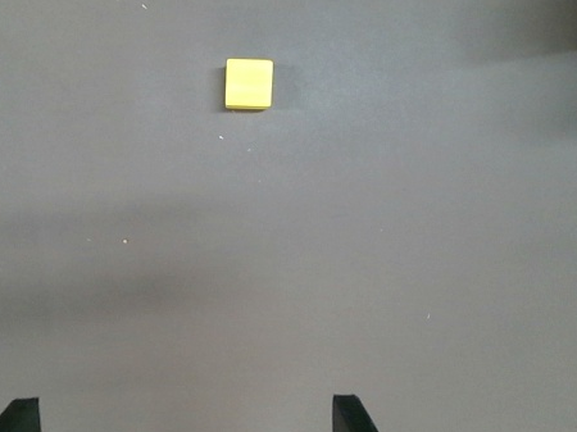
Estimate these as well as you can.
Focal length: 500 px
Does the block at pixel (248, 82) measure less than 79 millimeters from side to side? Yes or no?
yes
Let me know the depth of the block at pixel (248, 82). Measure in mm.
around 533 millimeters
